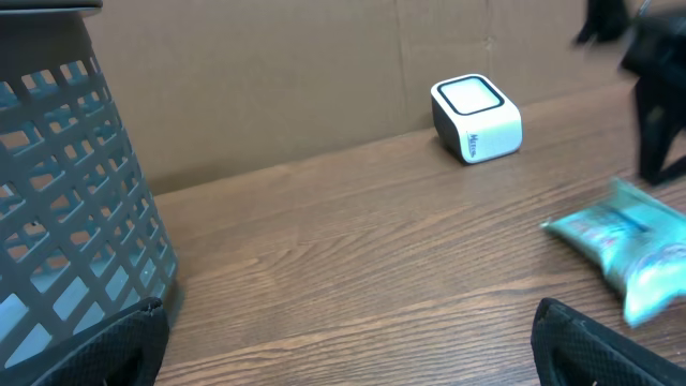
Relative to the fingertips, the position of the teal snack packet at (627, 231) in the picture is higher.
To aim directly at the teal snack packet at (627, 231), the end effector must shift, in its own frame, down.
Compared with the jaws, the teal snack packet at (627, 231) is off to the right.
